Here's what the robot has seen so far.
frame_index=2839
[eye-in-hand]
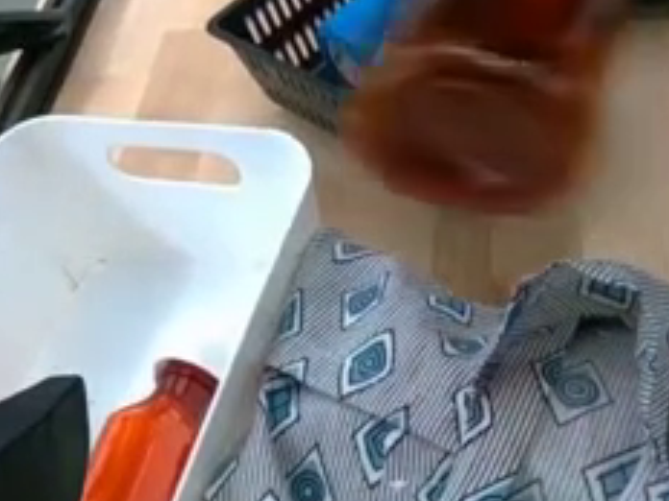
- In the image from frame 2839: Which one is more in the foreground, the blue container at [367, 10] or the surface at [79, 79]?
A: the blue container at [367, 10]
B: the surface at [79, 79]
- A
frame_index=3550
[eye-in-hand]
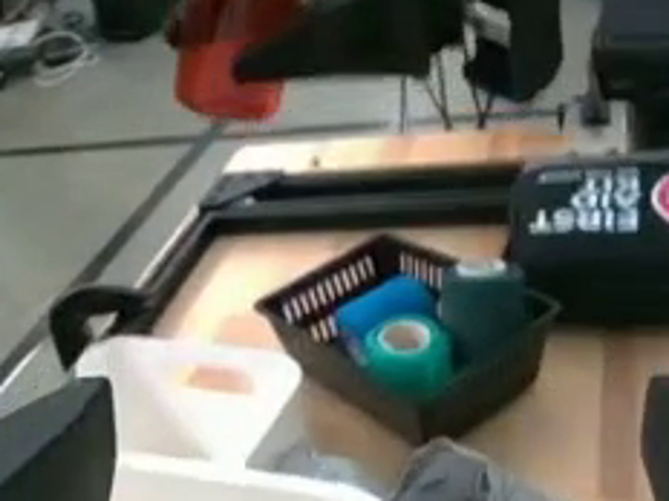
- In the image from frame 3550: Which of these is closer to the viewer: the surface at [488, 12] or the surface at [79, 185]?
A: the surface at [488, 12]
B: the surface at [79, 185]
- A
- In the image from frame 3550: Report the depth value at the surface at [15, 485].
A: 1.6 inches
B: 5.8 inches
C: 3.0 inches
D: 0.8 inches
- C
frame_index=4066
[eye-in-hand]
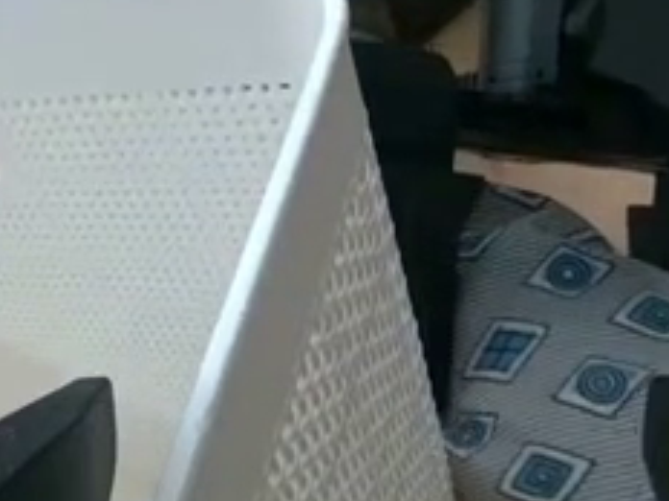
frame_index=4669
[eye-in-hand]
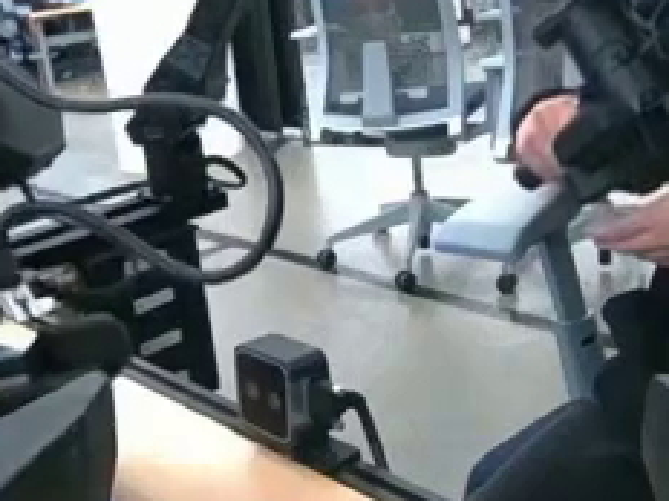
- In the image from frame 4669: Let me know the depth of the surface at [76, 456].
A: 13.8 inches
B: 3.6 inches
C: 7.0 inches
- B
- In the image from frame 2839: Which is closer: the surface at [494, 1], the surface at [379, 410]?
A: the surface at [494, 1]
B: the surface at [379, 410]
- A
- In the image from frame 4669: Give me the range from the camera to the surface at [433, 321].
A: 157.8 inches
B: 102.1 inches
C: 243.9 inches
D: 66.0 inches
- B
